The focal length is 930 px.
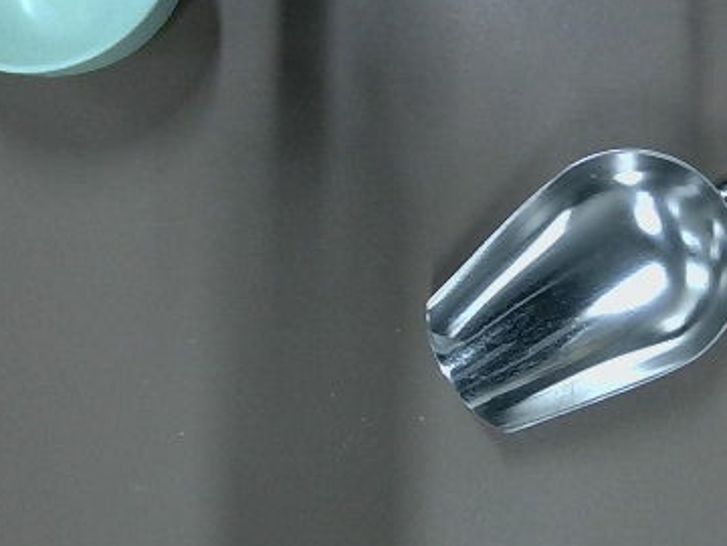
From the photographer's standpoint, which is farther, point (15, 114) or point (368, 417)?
point (15, 114)

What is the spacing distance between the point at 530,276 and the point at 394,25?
14.1cm

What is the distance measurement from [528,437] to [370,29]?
0.687 feet

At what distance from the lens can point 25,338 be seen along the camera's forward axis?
0.48 m

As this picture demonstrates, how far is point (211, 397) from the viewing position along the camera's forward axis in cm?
45.8

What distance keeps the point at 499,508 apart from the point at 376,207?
0.503 ft

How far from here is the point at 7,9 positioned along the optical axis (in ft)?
1.53

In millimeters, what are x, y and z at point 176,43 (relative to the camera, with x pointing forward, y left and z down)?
(472, 90, -112)

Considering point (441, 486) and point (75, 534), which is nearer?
point (441, 486)

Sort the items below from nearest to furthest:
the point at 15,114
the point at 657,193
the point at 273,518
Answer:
1. the point at 657,193
2. the point at 273,518
3. the point at 15,114

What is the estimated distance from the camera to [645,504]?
16.44 inches

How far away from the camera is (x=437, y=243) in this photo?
443 mm

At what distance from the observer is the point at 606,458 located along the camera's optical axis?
1.385 feet

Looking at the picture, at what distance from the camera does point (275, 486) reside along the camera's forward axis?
17.71 inches

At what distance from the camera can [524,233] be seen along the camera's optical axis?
407mm

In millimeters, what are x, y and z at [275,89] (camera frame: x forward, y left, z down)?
(462, 42, -89)

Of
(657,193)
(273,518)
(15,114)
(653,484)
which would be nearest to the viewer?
(657,193)

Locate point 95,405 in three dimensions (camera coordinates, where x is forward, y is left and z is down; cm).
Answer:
(46.8, 12.8, 6.4)

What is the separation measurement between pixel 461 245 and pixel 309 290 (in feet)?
0.25

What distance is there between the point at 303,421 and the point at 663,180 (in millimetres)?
200

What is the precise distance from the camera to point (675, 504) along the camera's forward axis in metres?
0.41

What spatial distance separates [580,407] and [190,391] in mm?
186
